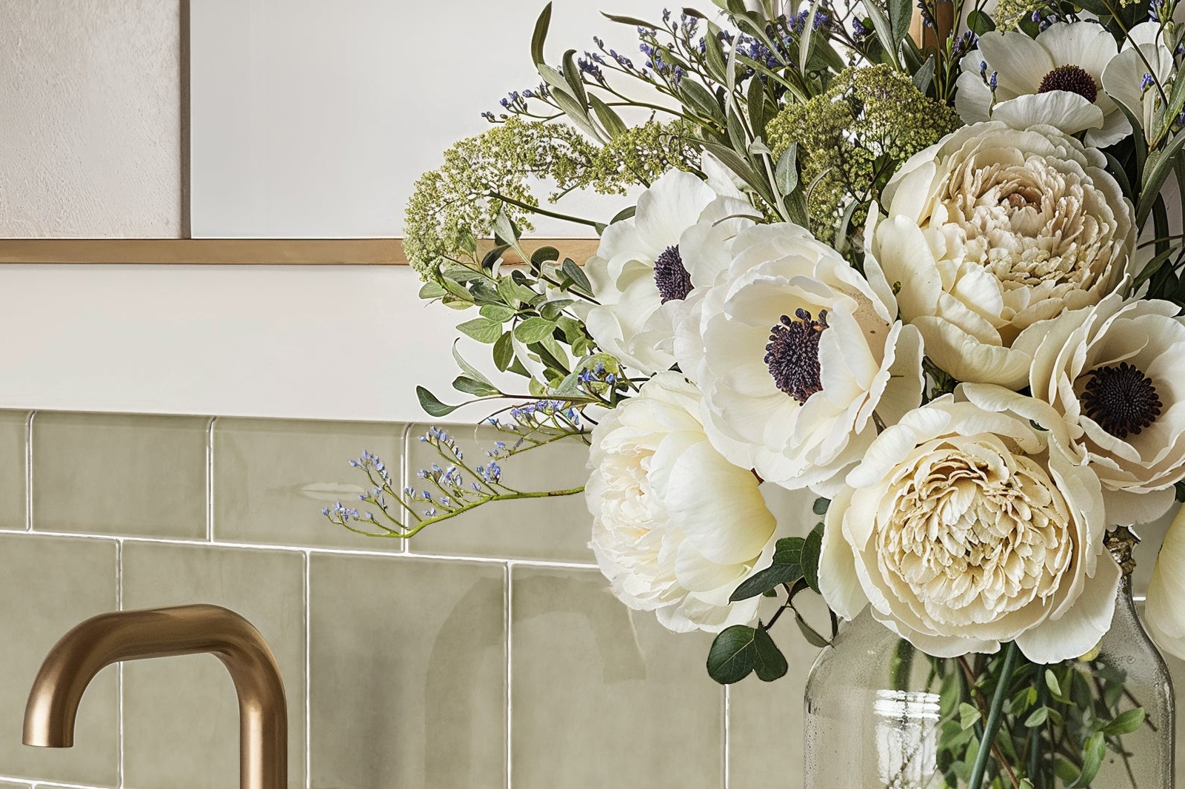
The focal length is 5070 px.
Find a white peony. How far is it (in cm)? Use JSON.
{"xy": [975, 535], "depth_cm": 188.7}
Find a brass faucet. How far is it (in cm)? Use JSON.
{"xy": [252, 760], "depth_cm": 245.8}
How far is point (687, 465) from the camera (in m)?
1.994
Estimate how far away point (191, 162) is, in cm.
256.5
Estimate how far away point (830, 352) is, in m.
1.911
